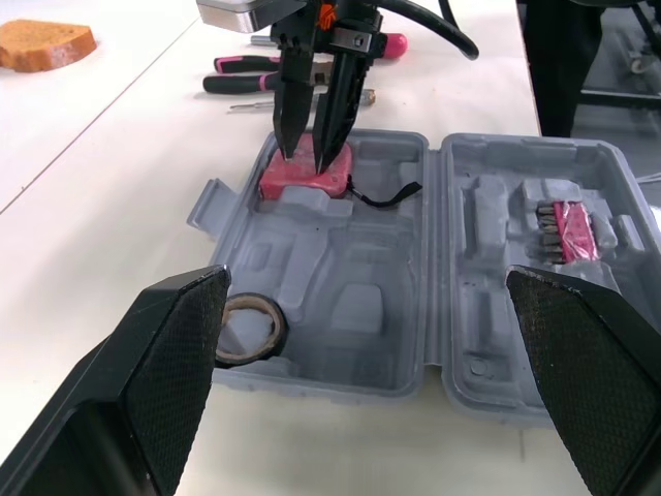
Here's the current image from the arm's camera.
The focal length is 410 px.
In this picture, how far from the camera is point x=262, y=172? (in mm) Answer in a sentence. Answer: Point x=262, y=172 has a depth from the camera of 287 mm.
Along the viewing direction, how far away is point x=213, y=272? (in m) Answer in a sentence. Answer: Point x=213, y=272 lies at roughly 0.092 m from the camera.
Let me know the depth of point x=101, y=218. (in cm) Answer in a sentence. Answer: In camera coordinates, point x=101, y=218 has a depth of 28.5 cm.
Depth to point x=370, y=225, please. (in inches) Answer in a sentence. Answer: Point x=370, y=225 sits 10.1 in from the camera.
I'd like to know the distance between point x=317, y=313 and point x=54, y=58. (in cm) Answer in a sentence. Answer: The Euclidean distance from point x=317, y=313 to point x=54, y=58 measures 43.7 cm.
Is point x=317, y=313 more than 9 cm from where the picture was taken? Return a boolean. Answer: True
